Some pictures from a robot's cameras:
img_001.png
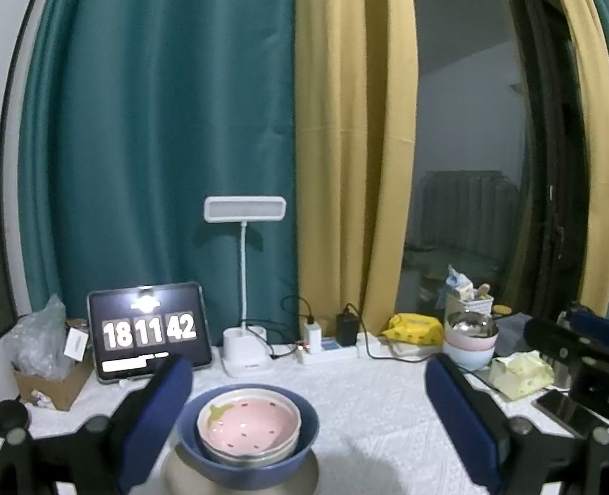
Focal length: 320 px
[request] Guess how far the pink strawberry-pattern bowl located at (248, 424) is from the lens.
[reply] Roughly 370 millimetres.
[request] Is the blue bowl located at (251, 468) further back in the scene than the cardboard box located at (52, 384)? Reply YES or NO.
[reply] NO.
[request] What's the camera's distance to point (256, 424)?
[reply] Roughly 370 millimetres.
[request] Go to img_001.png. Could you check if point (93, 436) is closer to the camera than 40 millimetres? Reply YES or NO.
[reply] NO.
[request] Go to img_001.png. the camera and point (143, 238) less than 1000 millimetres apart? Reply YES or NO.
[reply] YES.
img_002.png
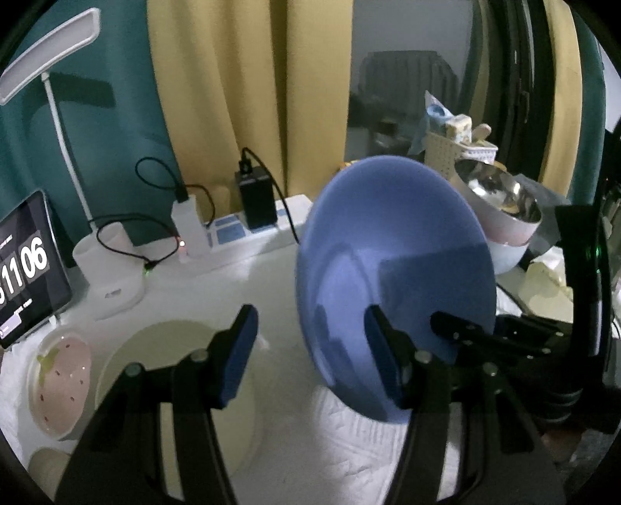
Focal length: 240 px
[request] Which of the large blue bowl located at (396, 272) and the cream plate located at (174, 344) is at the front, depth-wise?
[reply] Closer: the cream plate
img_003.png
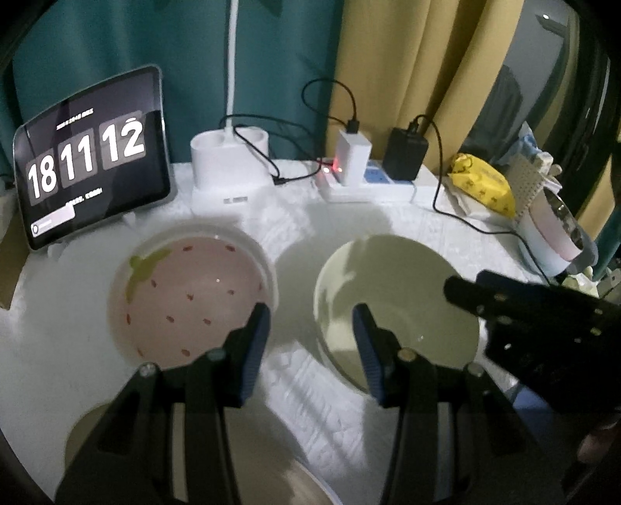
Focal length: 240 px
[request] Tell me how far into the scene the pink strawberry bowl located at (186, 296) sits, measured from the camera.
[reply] I'd say 182 millimetres.
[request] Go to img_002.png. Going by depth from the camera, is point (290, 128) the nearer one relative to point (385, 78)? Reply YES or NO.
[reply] YES.
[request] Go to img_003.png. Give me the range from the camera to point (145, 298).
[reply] Somewhere near 153 millimetres.
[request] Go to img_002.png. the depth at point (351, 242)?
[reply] Point (351, 242) sits about 179 millimetres away.
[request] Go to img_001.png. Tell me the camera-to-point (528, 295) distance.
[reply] Close to 1169 millimetres.
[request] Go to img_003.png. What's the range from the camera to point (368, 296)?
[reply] Maybe 191 millimetres.
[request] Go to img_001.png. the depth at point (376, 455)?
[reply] About 383 millimetres from the camera.
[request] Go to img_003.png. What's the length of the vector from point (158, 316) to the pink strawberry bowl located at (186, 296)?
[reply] Approximately 32 millimetres.
